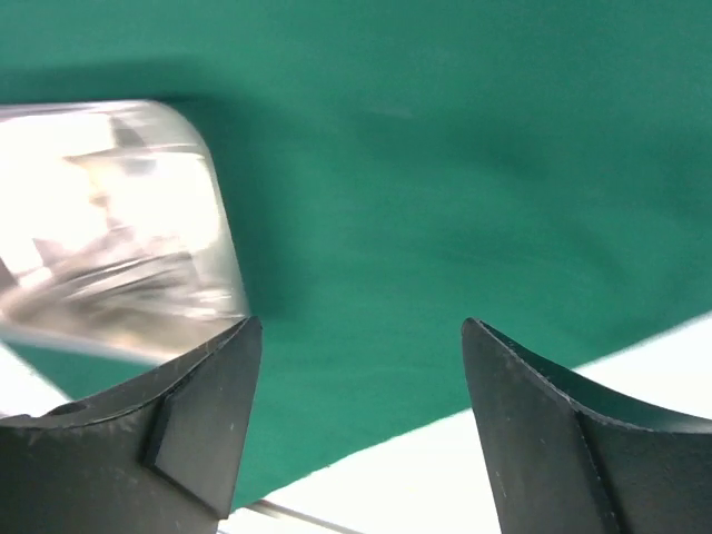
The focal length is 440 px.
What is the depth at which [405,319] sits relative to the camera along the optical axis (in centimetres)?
26.1

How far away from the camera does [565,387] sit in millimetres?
86

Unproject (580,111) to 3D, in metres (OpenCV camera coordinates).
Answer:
(0.089, -0.067, 0.179)

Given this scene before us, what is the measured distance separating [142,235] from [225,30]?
152 millimetres

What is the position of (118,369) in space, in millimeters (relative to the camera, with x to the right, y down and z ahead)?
(-227, 88, 400)

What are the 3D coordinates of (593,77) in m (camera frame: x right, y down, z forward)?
(0.091, -0.078, 0.172)

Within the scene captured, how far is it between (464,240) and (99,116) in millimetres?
227

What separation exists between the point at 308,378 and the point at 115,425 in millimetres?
260

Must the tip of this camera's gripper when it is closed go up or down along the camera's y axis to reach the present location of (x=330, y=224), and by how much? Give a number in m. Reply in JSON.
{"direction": "up", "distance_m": 0.046}

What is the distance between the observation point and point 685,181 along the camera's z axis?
0.180m

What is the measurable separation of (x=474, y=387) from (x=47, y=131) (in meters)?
0.305

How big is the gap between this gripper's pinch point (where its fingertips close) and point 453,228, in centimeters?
9.6

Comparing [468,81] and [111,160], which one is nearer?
[468,81]

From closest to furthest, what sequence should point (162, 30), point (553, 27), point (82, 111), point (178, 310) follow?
point (553, 27) → point (162, 30) → point (82, 111) → point (178, 310)

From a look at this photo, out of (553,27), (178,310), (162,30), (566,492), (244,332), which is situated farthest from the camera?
(178,310)

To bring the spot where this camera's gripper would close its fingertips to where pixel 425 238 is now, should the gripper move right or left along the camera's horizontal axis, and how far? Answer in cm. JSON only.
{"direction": "right", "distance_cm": 3.3}

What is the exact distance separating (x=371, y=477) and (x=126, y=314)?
240 mm

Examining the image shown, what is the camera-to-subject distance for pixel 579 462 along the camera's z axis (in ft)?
0.224

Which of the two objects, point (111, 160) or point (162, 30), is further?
point (111, 160)

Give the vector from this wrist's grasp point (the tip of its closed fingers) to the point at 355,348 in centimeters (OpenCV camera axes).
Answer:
(-0.5, 3.1, 13.7)

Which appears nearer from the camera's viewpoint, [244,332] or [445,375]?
[244,332]

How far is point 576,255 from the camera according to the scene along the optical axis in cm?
20.9

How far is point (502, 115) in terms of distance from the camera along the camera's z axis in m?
0.189

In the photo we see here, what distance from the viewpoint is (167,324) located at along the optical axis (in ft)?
1.114

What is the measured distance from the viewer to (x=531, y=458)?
0.288 ft

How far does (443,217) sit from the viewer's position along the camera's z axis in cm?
22.2
